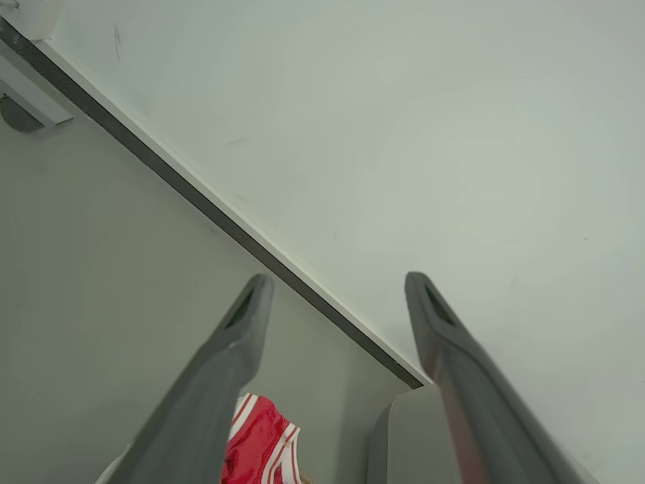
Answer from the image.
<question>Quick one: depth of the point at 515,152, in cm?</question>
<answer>58.5 cm</answer>
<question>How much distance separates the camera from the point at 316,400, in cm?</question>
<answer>70.8 cm</answer>
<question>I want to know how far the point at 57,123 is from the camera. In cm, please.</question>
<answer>53.3 cm</answer>
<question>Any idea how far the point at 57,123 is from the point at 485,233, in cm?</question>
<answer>80.5 cm</answer>
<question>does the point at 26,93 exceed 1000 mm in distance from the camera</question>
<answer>No</answer>
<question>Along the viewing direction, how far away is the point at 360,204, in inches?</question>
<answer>27.3 in</answer>
